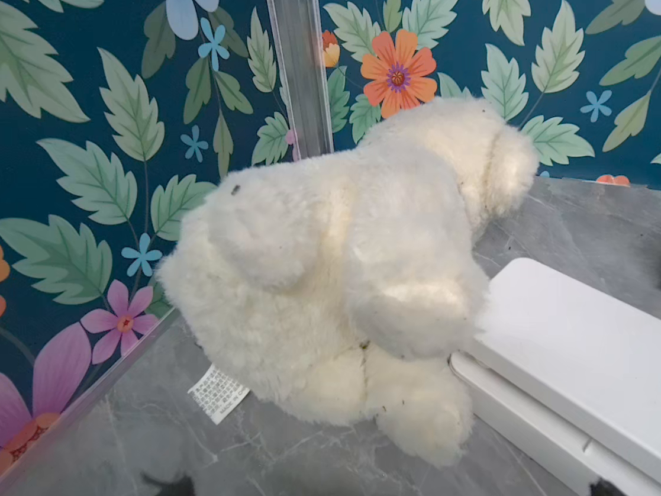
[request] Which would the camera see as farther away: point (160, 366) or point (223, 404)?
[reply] Point (160, 366), it's more distant.
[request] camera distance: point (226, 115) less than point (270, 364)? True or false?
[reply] False.
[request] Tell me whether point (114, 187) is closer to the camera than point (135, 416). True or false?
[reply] False.
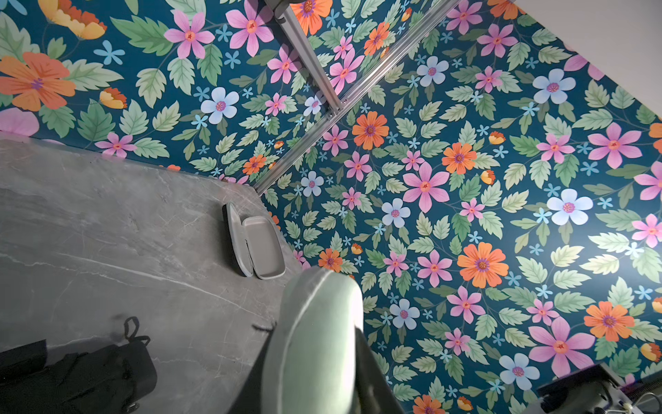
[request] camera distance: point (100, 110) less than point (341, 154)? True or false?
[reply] True.
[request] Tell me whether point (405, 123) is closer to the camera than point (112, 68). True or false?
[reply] False.
